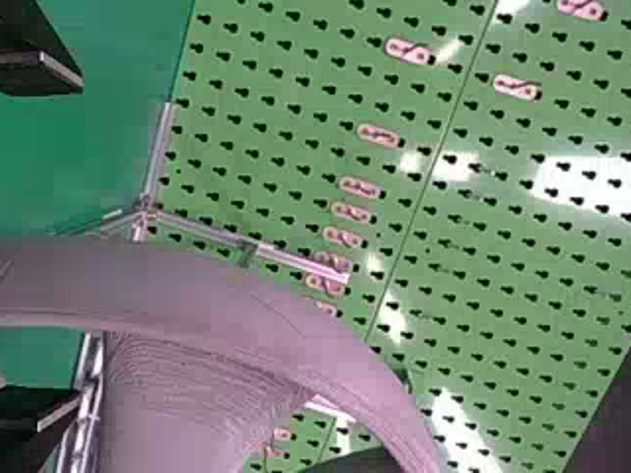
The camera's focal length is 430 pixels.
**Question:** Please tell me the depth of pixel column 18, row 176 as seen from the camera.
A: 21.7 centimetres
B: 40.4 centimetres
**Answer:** B

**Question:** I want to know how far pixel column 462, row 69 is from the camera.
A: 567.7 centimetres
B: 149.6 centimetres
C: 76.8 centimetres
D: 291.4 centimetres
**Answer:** C

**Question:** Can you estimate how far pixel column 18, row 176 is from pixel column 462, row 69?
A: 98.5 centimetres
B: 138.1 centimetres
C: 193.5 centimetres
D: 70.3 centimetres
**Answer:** D

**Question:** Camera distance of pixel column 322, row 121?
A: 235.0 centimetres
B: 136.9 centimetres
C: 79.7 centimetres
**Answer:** C

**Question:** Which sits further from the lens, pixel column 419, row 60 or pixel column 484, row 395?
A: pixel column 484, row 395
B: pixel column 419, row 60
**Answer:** A

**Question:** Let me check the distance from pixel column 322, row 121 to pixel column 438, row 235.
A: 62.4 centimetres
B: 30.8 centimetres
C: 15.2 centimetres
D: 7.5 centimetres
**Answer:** B

